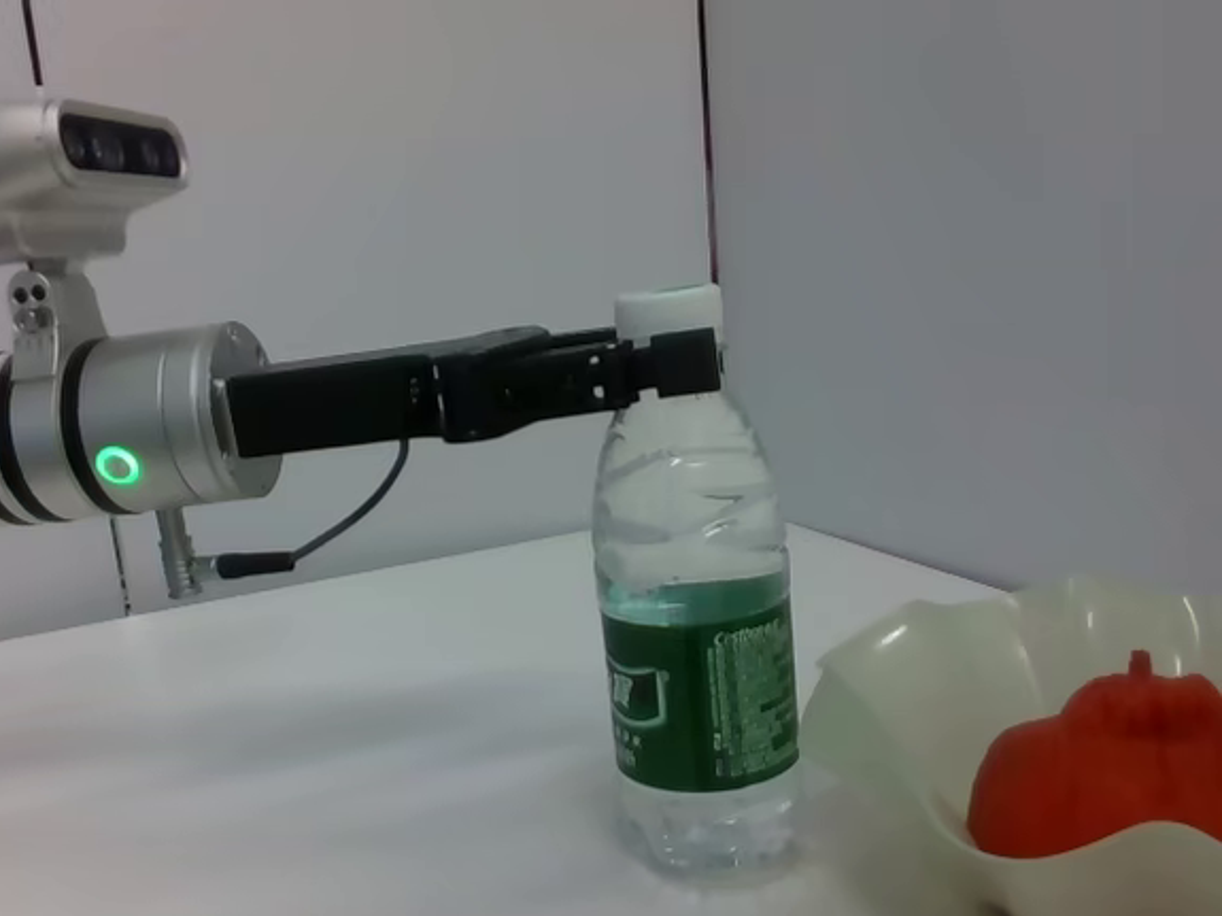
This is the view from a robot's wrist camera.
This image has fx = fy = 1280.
**What's the depth of the white cap @ (653, 313) in this frame? Reply in plain English.**
Approximately 36.1 cm.

**The green label @ (704, 696): how wide? Reply in plain English.**
Around 5.4 cm across.

**Calculate the distance from the green label @ (704, 696) to the white cap @ (653, 313). Reply in plain English.**
Somewhere around 11.1 cm.

**How far does the green label @ (704, 696) lie from the point of view of this shot? Reply in plain English.**
Approximately 37.4 cm.

**For my lab report, what is the width of the bottle @ (691, 536)? Reply in plain English.**
It measures about 5.4 cm.

**Give me the depth of the bottle @ (691, 536). Reply in plain English.**
37.0 cm.

